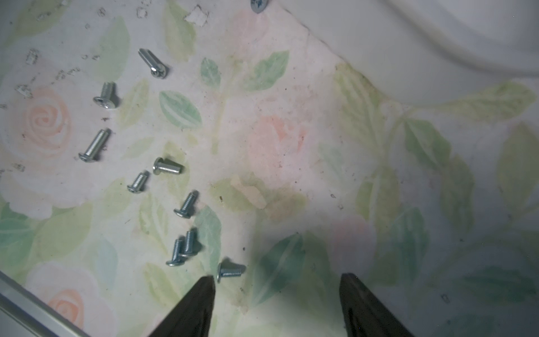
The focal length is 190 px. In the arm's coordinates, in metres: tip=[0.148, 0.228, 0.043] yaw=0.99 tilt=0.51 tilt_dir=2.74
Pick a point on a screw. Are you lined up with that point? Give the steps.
Screw: at (87, 157)
Spot straight below the gripper: (276, 255)
Error right in the image ≈ -0.135 m
Error up in the image ≈ 0.062 m
Image right, in the arm's axes = (cos(yaw), sin(yaw)) = (cos(0.99), sin(0.99)) = (0.549, 0.836)
Image up, in the arm's axes = (-sin(yaw), cos(yaw)) = (-0.836, 0.549)
Move = error right × image right + error up × image up = -0.135 × (0.549, 0.836) + 0.062 × (-0.836, 0.549) = (-0.126, -0.079) m
New position = tip + move = (0.148, 0.228) + (-0.126, -0.079) = (0.022, 0.149) m
Length of the move = √((-0.126)² + (-0.079)²) = 0.149 m
Lined up (within 0.02 m)? 0.149 ≥ 0.02, so no
